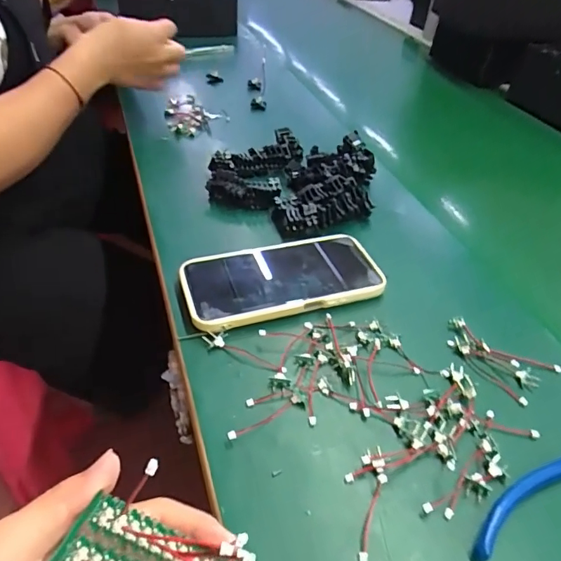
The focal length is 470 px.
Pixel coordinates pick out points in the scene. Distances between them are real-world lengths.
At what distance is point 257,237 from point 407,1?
156.8 centimetres

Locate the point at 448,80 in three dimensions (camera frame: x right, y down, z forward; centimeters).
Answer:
(35.4, -42.0, 98.6)

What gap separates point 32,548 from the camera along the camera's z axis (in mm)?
196

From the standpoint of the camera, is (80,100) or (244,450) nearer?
(244,450)

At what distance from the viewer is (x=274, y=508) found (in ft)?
0.894

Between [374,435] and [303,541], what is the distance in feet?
0.274

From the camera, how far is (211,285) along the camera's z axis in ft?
1.272

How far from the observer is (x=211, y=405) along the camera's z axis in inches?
12.80

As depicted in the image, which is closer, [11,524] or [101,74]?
[11,524]

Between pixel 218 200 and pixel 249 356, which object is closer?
pixel 249 356

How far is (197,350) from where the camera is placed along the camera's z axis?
35.7 cm

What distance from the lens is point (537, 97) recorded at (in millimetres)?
881

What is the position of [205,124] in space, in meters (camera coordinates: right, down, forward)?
(-0.105, -0.219, 0.657)

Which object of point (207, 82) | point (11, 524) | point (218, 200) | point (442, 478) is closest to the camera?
point (11, 524)

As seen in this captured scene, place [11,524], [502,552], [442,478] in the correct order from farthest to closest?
[442,478] > [502,552] > [11,524]

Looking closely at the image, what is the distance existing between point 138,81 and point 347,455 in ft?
1.760

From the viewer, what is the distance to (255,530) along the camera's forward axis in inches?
10.42

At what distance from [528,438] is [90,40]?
64.0 centimetres

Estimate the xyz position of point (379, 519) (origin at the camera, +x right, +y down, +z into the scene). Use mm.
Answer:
(57, 139, 272)

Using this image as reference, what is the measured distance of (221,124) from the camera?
679 millimetres

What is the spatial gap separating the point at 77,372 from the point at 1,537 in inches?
20.46

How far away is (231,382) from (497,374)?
0.202 metres

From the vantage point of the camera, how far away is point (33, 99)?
1.634ft
